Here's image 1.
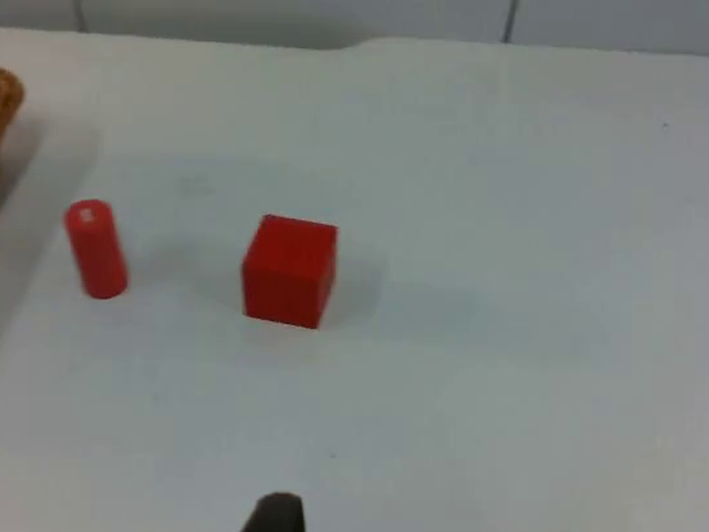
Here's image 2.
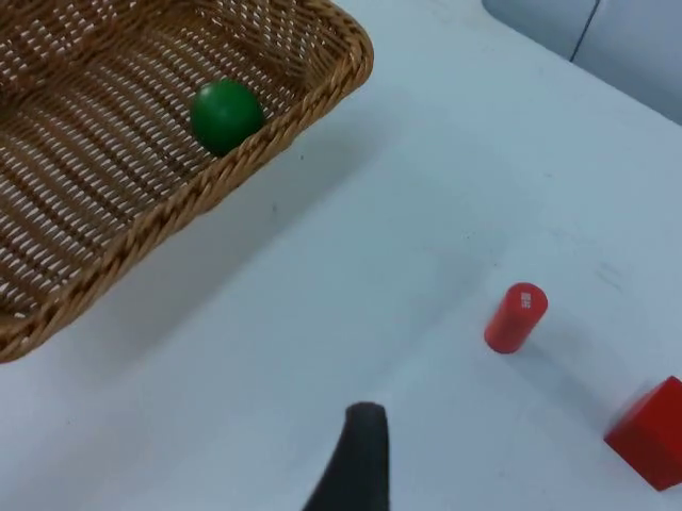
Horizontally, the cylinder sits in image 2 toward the right.
